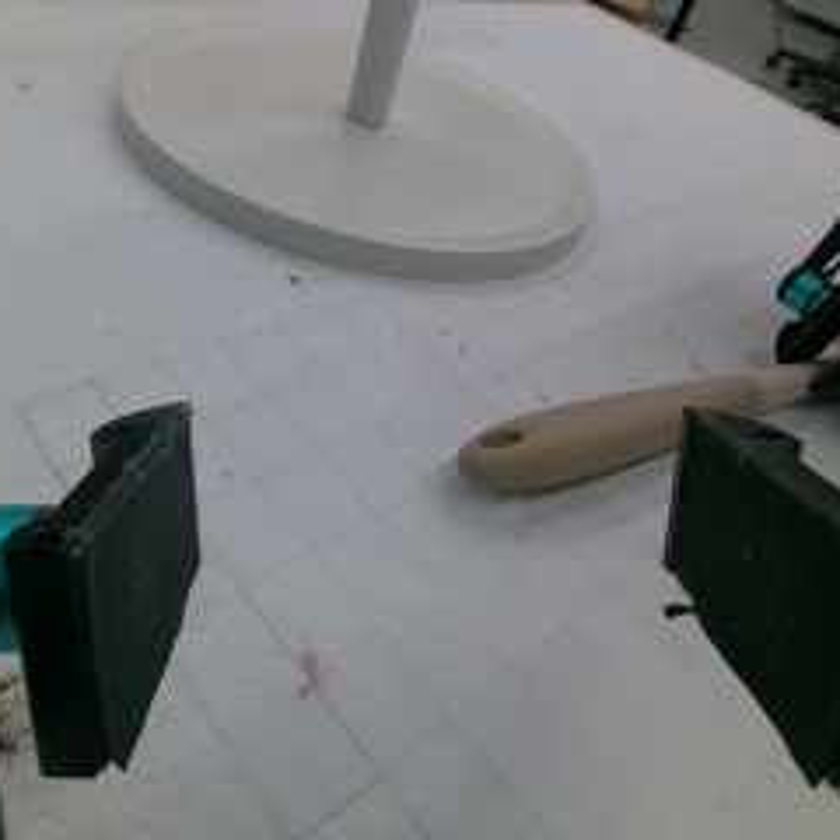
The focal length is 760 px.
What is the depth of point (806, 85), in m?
3.117
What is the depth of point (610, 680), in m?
0.169
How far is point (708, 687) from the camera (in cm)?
17.3
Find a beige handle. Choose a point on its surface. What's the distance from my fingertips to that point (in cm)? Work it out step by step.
Where the fingertips would meet: at (425, 470), depth ≈ 11.4 cm
Beige handle: at (554, 446), depth ≈ 19.9 cm
Ahead = object depth - fingertip depth = 19.9 - 11.4 = 8.5 cm
Right of the fingertips ≈ 4.1 cm
Down from the fingertips ≈ -0.1 cm
Distance = √(ahead² + right² + down²) = √(8.5² + 4.1² + (-0.1)²) = 9.4 cm
